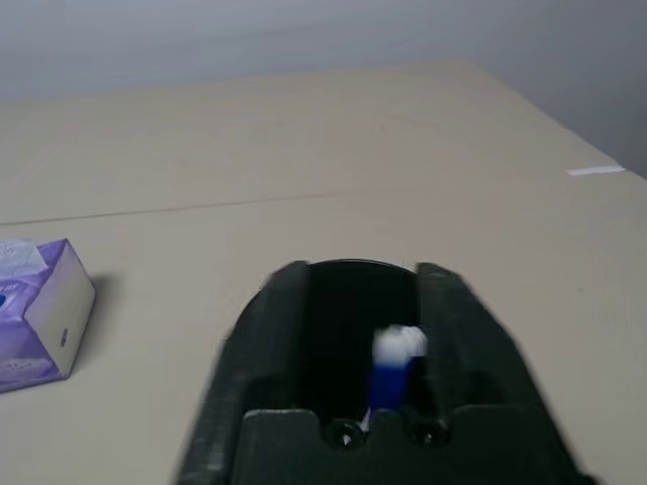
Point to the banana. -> I don't see a banana.
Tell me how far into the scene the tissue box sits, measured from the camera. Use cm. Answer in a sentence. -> It's roughly 26 cm from the lens.
